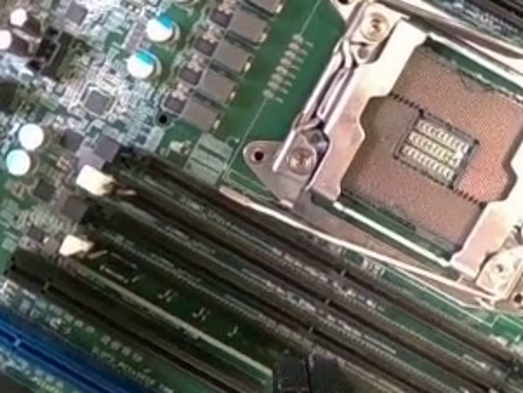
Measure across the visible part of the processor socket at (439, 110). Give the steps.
Physical span ≈ 7.3 cm
Edge pixels: (381, 250), (474, 29)
Apparent span = √((474 − 381)² + (250 − 29)²) = 240 px
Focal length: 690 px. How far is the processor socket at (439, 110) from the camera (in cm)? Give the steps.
Distance = focal length × physical span / apparent span = 690 × 7.3 / 240 = 21.0 cm
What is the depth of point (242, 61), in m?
0.208
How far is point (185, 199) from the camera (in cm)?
21.5
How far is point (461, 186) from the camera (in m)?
0.210
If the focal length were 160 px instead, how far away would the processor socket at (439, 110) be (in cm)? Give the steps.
Distance = focal length × physical span / apparent span = 160 × 7.3 / 240 = 4.9 cm
